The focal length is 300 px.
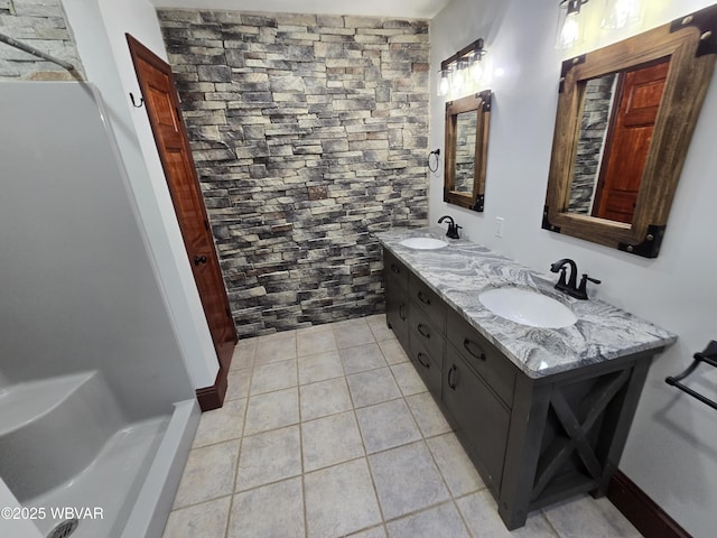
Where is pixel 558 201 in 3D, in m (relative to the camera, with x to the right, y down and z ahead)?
(0.96, -0.33, 1.42)

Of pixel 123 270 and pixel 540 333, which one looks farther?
pixel 123 270

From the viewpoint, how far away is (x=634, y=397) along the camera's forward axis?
3.74 feet

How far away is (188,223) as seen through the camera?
1.95 meters

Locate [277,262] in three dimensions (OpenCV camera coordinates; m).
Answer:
(-0.71, -0.05, 2.57)

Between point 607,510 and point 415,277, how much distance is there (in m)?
1.36

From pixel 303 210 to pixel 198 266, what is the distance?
0.92 m

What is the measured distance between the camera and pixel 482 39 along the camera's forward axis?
1.78 meters

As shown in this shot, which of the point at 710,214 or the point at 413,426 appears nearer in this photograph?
the point at 710,214

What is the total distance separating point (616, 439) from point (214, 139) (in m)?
2.84

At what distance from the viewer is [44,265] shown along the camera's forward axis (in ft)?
4.77

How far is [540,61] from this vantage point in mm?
1426

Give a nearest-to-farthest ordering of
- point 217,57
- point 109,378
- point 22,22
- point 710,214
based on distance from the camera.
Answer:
point 710,214 → point 22,22 → point 109,378 → point 217,57

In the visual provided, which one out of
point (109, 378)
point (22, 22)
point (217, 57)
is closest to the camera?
point (22, 22)

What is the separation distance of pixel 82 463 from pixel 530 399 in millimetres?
2176

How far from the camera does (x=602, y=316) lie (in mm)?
1176

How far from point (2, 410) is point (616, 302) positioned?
285 centimetres

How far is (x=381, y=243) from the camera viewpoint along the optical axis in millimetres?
2449

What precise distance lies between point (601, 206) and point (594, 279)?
1.05 ft

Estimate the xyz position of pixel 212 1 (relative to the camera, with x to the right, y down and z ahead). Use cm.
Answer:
(-93, -170, 188)

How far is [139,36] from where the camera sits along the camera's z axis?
160 centimetres

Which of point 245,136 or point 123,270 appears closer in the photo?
point 123,270

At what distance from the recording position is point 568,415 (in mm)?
1076
